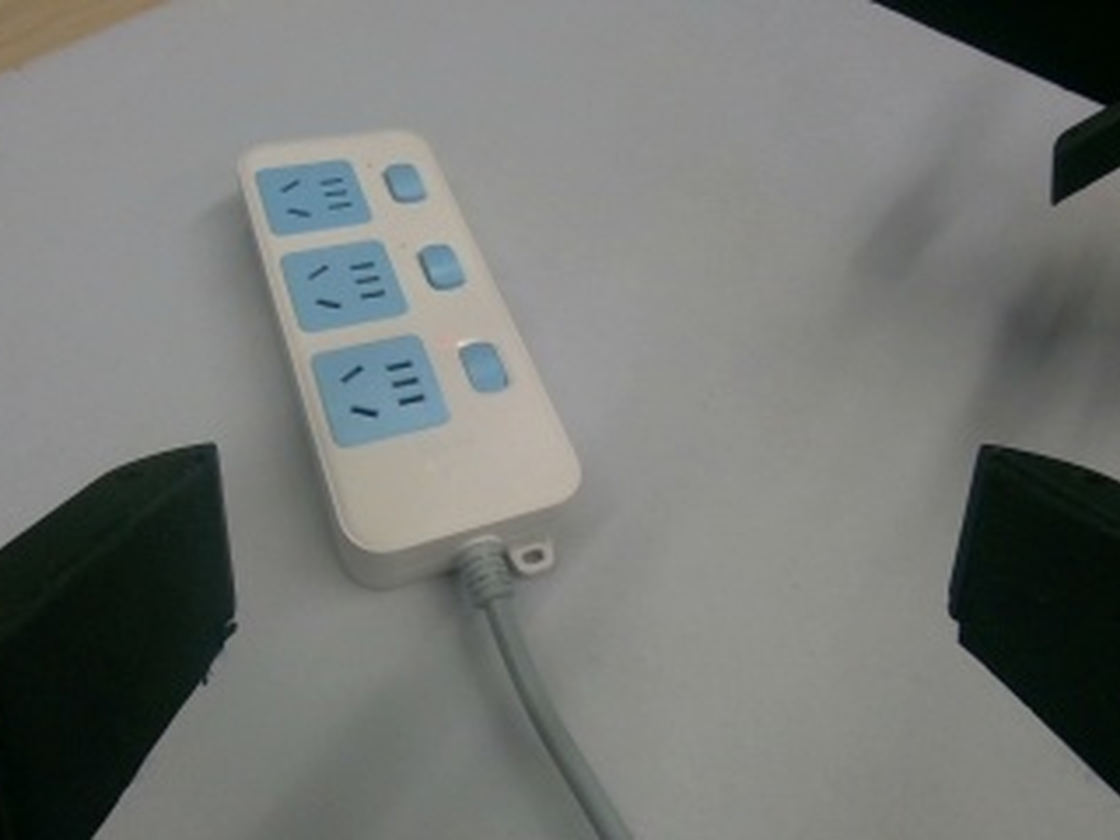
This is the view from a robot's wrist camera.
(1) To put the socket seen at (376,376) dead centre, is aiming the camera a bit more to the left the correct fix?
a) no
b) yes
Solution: b) yes
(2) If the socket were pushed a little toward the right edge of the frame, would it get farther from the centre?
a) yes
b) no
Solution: b) no
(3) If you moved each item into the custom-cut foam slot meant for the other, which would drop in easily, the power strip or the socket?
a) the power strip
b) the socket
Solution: b) the socket
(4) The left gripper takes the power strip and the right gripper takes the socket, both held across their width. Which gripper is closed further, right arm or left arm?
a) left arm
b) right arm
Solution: b) right arm
